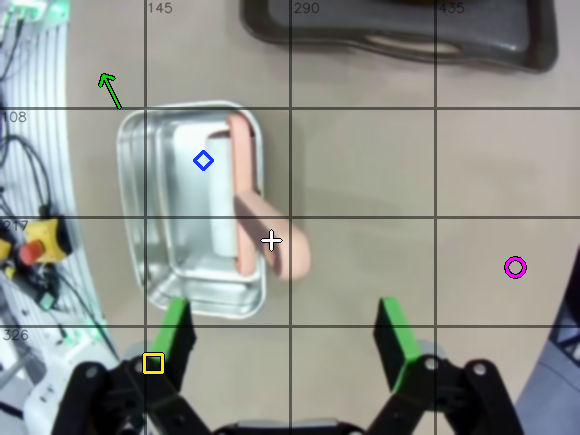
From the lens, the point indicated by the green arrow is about 11.2 inches away.
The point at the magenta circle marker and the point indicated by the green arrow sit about 19.1 inches from each other.
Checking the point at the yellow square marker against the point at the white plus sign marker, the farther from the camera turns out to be the point at the white plus sign marker.
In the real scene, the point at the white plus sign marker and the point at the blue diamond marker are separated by 6.7 inches, point to point.
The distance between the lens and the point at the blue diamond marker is 11.9 inches.
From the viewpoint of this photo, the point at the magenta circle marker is 11.5 inches away.
